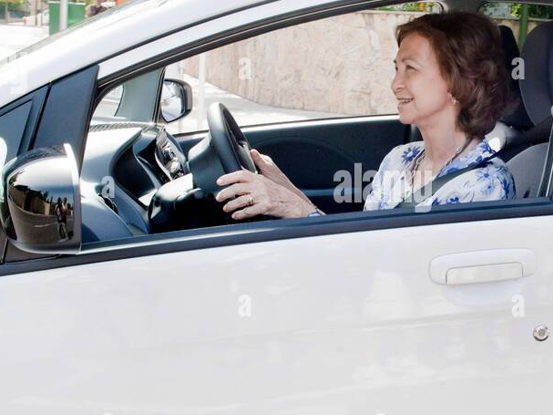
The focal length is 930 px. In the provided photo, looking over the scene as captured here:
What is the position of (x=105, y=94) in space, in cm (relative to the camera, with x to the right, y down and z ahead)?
(-35, -23, 196)

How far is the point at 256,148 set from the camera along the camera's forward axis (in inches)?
145

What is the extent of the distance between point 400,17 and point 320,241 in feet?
9.04

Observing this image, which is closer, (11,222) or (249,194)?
(11,222)

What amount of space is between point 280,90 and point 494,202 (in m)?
11.1

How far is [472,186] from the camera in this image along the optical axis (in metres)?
2.15

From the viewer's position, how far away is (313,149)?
3.69 metres

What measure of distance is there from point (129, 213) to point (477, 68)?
988 mm

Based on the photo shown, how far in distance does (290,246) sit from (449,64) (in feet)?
3.02

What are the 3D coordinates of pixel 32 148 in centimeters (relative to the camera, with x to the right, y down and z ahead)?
(-47, -11, 188)

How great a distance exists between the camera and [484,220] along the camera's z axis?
1.82 meters

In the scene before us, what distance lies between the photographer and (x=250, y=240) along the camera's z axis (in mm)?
1817

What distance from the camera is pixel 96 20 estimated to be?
2.18m

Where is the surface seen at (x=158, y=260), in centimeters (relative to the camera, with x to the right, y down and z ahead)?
(-22, 10, 181)

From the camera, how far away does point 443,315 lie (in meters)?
1.77

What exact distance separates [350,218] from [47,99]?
0.64 m

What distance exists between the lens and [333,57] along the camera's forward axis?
12329mm

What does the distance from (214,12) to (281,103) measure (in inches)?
425

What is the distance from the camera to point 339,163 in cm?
367
